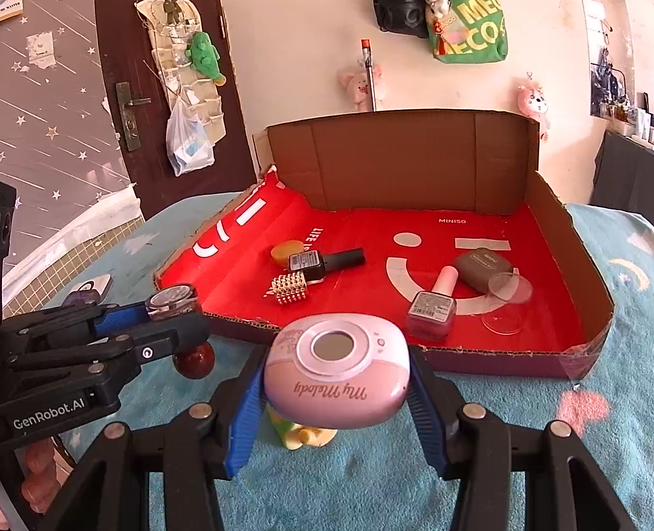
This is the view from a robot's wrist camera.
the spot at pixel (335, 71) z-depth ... 119.9 centimeters
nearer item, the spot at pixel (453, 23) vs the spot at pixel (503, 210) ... the spot at pixel (503, 210)
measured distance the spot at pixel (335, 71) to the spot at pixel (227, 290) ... 128.6 centimeters
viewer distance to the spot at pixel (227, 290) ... 29.8 centimeters
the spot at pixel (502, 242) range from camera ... 31.0 centimeters
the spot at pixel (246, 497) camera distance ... 13.9 centimeters
